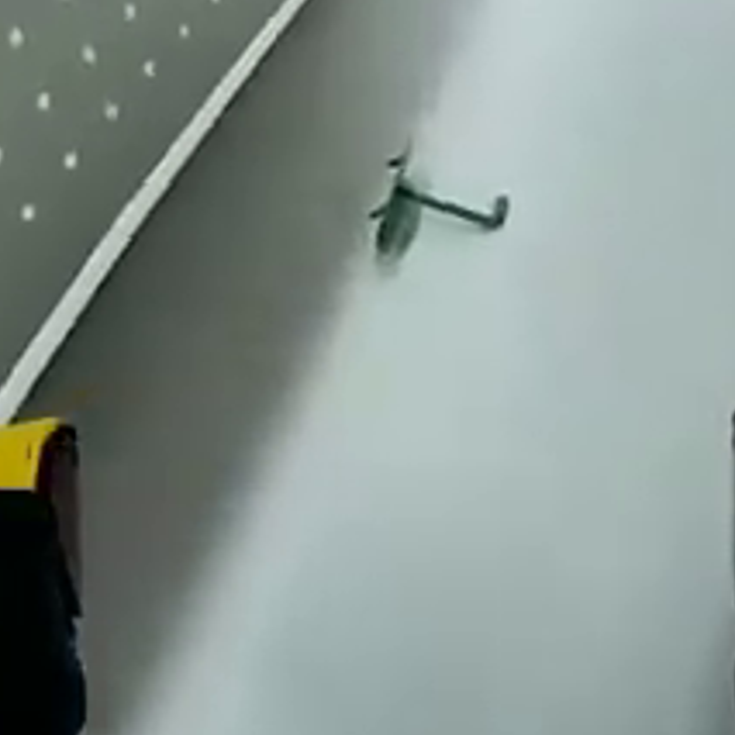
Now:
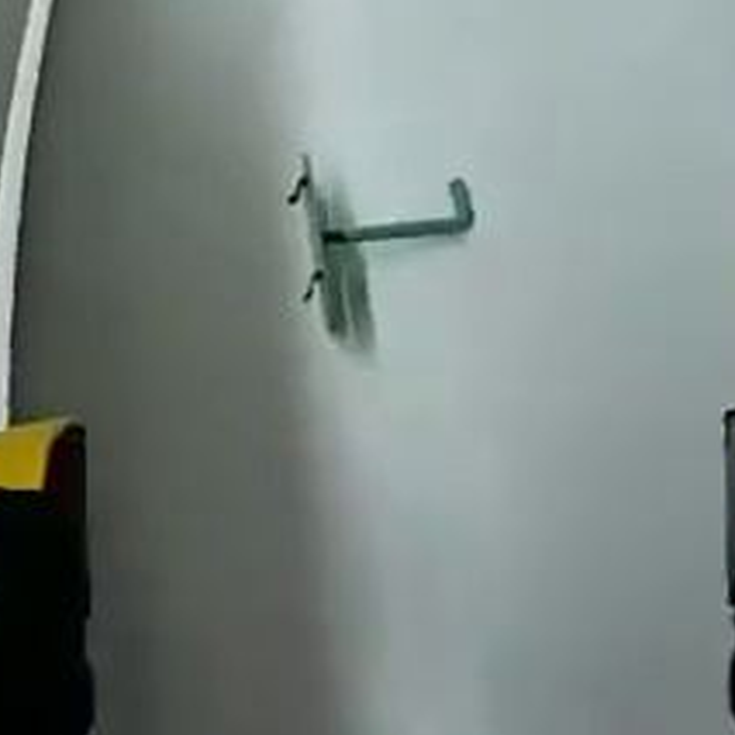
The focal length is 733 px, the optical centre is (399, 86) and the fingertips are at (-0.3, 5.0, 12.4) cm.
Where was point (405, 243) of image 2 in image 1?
[451, 218]
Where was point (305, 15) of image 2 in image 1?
[456, 77]
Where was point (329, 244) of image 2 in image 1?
[399, 195]
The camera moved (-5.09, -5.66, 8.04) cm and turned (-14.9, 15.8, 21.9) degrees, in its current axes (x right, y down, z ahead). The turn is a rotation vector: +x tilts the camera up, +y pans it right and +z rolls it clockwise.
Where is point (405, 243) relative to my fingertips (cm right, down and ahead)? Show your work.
Same point in image 1: (451, 218)
Lens distortion: small
Without the rotation = (451, 218) rotated by (14.9, -15.8, -21.9) degrees = (261, 40)
Shift in y = 40 - 243 = -203 px
Pixels from centre = 40 - 86 = -46 px
Depth = (focal length * move down - pixels from centre * move ahead) / shift = (733 * (-5.66) - (-46) * 8.04) / (-203) = (-4148.78 - (-369.84)) / (-203) = -3778.94 / (-203) = 18.6 cm
Right of the camera = (x - centre x) * depth / focal length = (405 - 399) * 18.6 / 733 = 0.2 cm
Down from the camera = (y - centre y) * depth / focal length = (243 - 86) * 18.6 / 733 = 4.0 cm
From the fingertips = (right, down, depth) - fingertips = (0.2, 4.0, 18.6) - (-0.3, 5.0, 12.4) = (0.5, -1.0, 6.2) cm
Between the fingers? no
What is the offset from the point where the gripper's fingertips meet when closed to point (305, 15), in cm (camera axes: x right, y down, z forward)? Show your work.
Same point in image 1: (456, 77)
Lens distortion: small
Without the rotation = (456, 77) rotated by (14.9, -15.8, -21.9) degrees = (208, -99)
Shift in y = -99 - 15 = -114 px
Pixels from centre = -99 - 86 = -185 px
Depth = (focal length * move down - pixels from centre * move ahead) / shift = (733 * (-5.66) - (-185) * 8.04) / (-114) = (-4148.78 - (-1487.4)) / (-114) = -2661.38 / (-114) = 23.3 cm
Right of the camera = (x - centre x) * depth / focal length = (305 - 399) * 23.3 / 733 = -3.0 cm
Down from the camera = (y - centre y) * depth / focal length = (15 - 86) * 23.3 / 733 = -2.3 cm
From the fingertips = (right, down, depth) - fingertips = (-3.0, -2.3, 23.3) - (-0.3, 5.0, 12.4) = (-2.7, -7.3, 10.9) cm
Between the fingers? no
